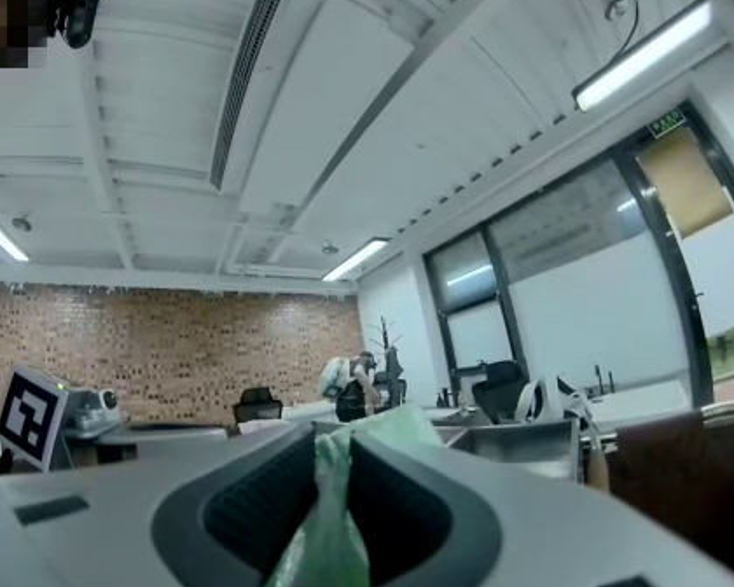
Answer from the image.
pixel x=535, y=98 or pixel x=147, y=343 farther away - pixel x=147, y=343
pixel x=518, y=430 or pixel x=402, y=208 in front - pixel x=518, y=430
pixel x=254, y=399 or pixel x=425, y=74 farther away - pixel x=254, y=399
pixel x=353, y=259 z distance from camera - 320 cm
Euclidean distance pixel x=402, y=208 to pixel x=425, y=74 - 183 cm
